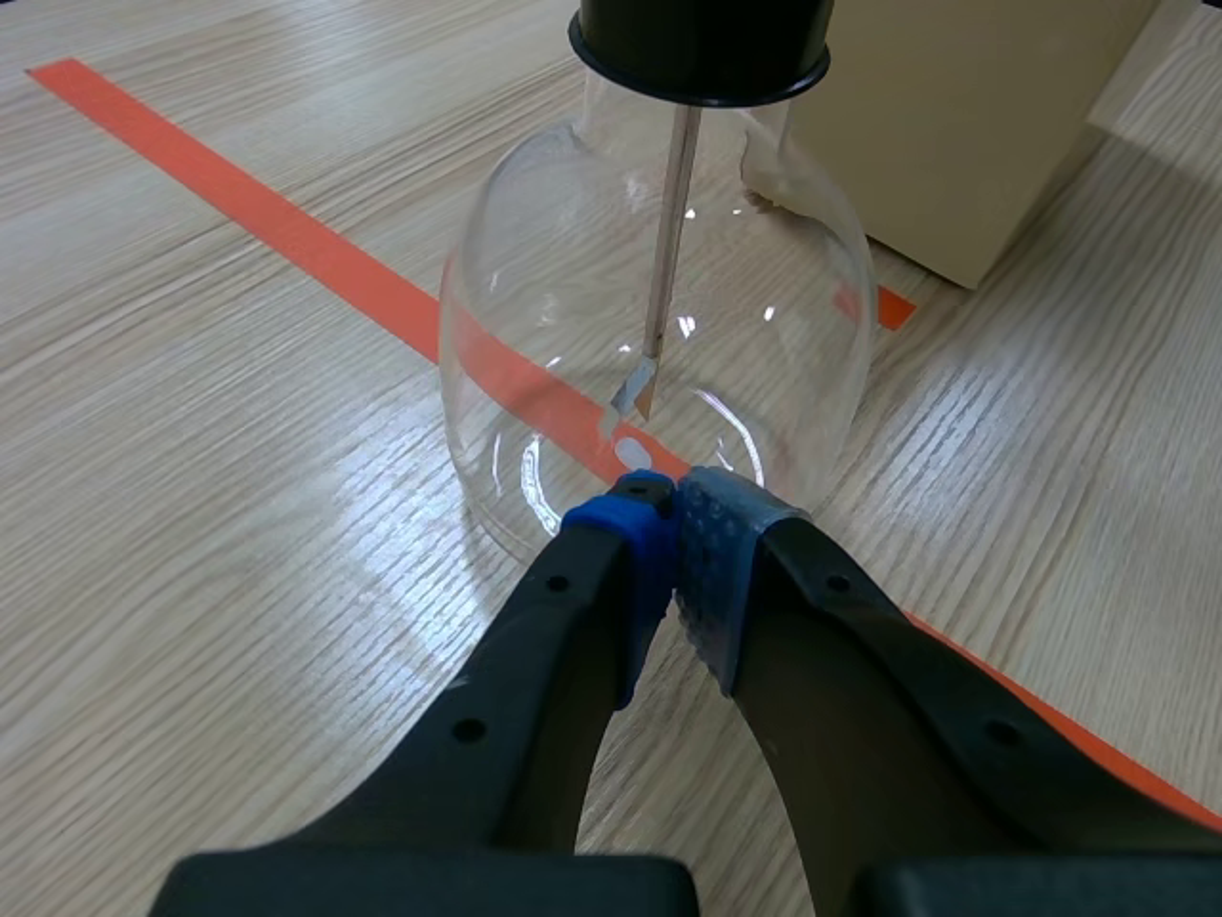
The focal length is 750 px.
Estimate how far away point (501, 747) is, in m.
0.06
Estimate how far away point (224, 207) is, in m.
0.26
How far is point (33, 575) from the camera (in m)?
0.17
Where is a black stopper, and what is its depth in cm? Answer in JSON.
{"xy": [690, 52], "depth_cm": 10.3}
